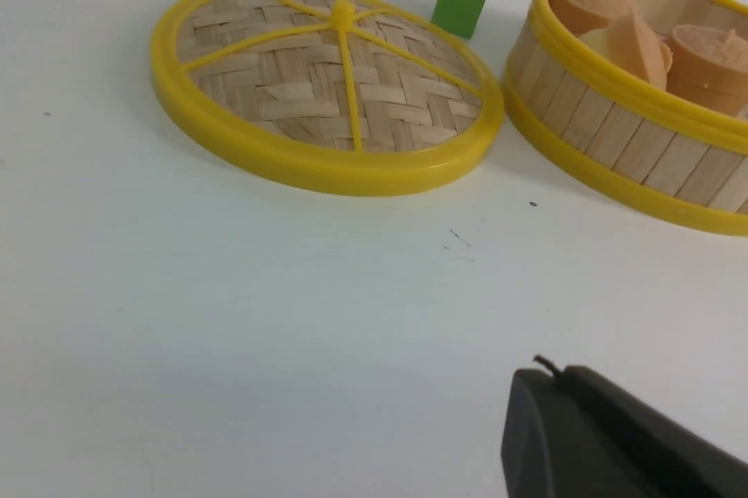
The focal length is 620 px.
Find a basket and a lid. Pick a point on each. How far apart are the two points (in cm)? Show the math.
Basket: at (654, 149), depth ≈ 34.8 cm
Lid: at (324, 90), depth ≈ 34.5 cm
Gap across the image ≈ 18.5 cm
Depth gap = 34.8 - 34.5 = 0.3 cm
Total distance = √(gap across the image² + depth gap²) = √(18.5² + 0.3²) = 18.5 cm
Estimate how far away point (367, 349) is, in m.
0.26
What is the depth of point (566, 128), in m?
0.38
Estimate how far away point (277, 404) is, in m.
0.23
